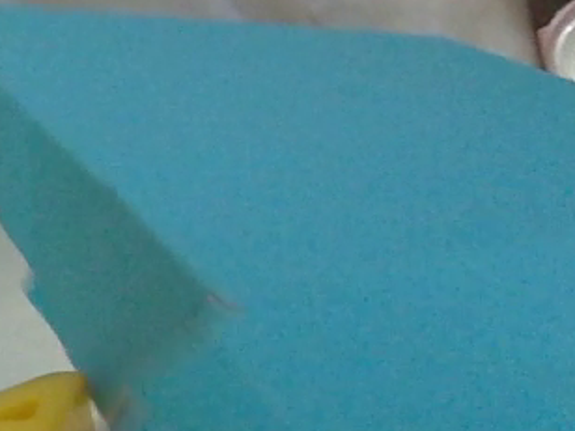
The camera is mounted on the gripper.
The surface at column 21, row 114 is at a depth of 11.5 centimetres.
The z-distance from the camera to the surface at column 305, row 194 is 10.7 centimetres.
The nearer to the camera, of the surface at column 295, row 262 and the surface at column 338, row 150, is the surface at column 295, row 262.
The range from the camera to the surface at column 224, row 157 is 11.3 centimetres.
